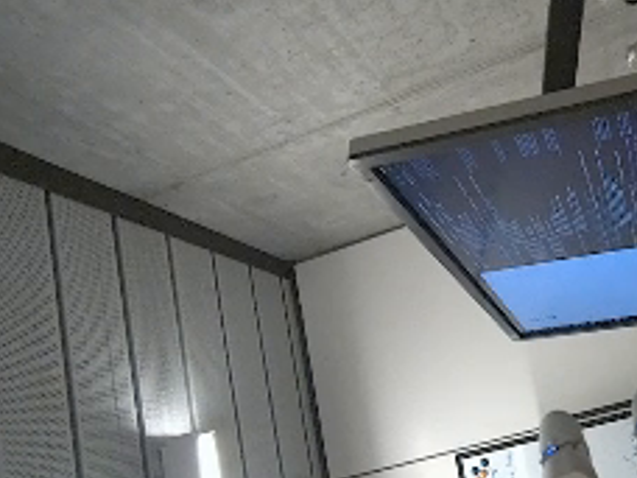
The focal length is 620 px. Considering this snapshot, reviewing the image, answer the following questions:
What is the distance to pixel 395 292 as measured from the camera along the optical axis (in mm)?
2593

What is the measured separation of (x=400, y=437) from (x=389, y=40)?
1395mm

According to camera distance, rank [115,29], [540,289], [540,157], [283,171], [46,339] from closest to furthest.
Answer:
1. [540,157]
2. [540,289]
3. [115,29]
4. [46,339]
5. [283,171]

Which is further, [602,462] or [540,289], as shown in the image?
[602,462]

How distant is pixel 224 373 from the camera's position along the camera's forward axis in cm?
228.4

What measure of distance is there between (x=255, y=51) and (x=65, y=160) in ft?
2.185

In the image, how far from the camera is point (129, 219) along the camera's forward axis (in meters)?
2.206

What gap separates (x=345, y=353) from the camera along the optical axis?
104.18 inches

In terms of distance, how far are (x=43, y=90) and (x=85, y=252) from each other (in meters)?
0.436

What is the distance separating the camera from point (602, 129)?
590 mm

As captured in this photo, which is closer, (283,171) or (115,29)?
(115,29)

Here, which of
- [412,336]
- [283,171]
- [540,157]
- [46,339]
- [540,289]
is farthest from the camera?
[412,336]

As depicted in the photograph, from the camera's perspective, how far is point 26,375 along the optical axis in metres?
1.735

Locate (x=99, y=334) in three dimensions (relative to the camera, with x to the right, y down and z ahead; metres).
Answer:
(-0.561, 0.258, 1.956)

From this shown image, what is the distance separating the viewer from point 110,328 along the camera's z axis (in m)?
1.992

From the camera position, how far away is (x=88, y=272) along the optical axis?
2013mm

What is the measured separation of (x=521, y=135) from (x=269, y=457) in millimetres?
1908

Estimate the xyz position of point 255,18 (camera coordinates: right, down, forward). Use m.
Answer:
(-0.105, -0.426, 1.568)

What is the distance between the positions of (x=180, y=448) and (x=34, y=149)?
79.9cm

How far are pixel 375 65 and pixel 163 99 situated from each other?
1.711 ft

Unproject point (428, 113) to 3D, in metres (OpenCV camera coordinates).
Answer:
(0.339, -0.344, 1.940)

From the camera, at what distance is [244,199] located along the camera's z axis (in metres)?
2.326

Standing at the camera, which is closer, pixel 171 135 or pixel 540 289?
pixel 540 289
